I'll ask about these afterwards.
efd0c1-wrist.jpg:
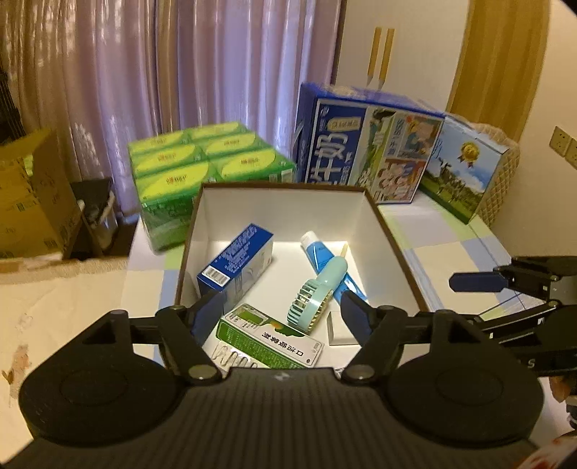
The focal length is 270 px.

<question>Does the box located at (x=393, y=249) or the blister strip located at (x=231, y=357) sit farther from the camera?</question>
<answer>the box</answer>
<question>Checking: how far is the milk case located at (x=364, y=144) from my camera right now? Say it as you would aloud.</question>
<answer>forty-five centimetres</answer>
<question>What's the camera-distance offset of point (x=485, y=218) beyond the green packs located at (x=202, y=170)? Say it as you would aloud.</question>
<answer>forty-two centimetres</answer>
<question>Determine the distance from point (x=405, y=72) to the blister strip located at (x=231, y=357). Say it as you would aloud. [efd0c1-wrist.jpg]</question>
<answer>ninety-five centimetres</answer>
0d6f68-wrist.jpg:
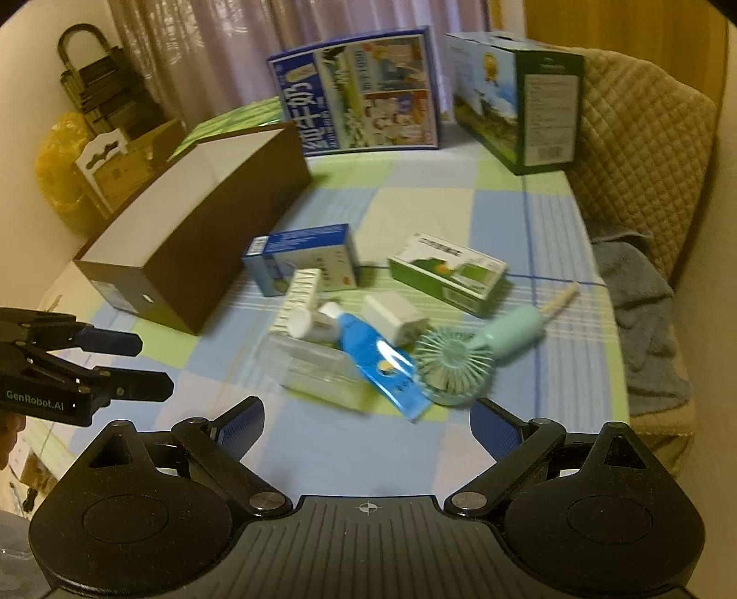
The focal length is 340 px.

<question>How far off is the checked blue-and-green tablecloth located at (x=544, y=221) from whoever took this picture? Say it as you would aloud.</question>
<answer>forty centimetres</answer>
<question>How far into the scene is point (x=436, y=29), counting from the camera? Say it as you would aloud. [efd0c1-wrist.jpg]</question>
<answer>fifty-three centimetres</answer>
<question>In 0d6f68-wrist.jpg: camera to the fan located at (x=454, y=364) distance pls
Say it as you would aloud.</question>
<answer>twenty-six centimetres</answer>
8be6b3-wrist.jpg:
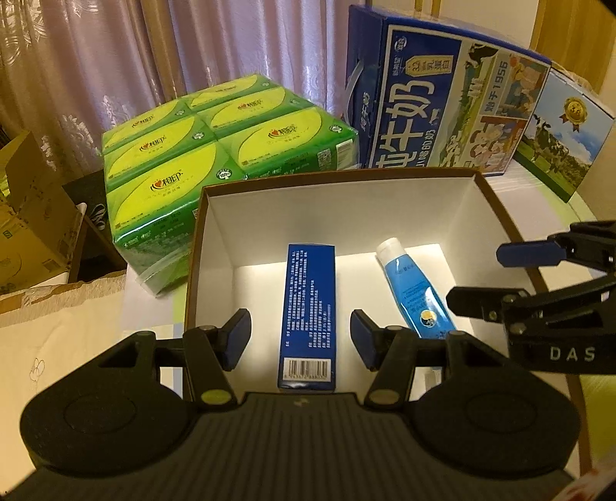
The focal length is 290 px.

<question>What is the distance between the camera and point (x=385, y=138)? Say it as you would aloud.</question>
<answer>thirty centimetres</answer>
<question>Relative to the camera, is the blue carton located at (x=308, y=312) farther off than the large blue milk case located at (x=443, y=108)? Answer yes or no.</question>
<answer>no</answer>
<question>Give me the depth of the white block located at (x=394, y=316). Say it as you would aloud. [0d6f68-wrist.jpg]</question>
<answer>thirty-one centimetres</answer>
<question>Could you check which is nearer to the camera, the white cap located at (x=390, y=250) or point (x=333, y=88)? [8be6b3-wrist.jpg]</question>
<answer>the white cap located at (x=390, y=250)</answer>
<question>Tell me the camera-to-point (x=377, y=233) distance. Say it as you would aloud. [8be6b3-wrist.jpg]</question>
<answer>twenty-nine centimetres</answer>
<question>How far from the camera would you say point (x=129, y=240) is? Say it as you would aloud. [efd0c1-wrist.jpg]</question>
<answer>one hundred forty centimetres</answer>
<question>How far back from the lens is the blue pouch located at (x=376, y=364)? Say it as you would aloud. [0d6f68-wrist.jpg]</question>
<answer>thirty-one centimetres</answer>
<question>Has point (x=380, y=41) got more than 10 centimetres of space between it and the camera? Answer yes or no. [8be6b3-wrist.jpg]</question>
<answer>yes</answer>
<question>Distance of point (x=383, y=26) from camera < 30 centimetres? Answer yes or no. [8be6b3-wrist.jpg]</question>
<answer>yes</answer>
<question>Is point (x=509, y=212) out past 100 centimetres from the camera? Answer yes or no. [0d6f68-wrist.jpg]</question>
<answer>no</answer>
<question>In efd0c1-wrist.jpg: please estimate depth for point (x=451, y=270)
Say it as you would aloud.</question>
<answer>forty-four centimetres</answer>
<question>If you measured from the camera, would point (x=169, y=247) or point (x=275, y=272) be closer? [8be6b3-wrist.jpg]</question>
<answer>point (x=169, y=247)</answer>
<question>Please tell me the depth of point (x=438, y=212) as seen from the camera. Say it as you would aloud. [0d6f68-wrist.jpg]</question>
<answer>forty-five centimetres</answer>
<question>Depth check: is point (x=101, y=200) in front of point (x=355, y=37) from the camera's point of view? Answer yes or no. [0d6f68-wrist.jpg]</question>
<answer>no</answer>
